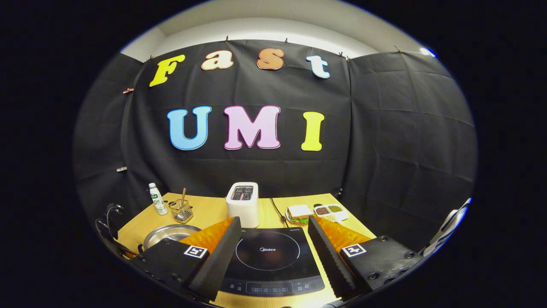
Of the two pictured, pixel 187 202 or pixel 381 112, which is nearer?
pixel 187 202

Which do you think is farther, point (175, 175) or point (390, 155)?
point (175, 175)

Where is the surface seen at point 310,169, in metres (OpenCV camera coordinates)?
(0.259, 0.100, 0.980)

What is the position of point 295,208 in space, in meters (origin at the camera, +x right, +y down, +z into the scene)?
(0.100, 0.282, 0.622)

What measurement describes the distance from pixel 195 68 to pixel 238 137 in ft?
2.332

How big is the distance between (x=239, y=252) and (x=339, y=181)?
3.220 feet

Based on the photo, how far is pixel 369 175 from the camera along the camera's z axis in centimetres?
83.4

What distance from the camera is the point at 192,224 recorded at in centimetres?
49.3

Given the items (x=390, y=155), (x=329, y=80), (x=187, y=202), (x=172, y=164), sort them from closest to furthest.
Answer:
(x=187, y=202) < (x=390, y=155) < (x=172, y=164) < (x=329, y=80)

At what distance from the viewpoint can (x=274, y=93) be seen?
2.762 ft

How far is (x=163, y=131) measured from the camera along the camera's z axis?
28.10 inches

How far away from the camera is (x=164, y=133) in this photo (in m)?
0.721

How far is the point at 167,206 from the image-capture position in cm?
58.6

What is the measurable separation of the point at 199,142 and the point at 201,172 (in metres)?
0.231

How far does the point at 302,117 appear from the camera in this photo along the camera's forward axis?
90.2 cm

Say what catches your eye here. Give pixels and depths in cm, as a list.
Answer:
- cooktop (269, 261): 29.4 cm

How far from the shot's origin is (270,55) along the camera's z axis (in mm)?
783

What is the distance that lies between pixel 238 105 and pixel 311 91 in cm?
53.6
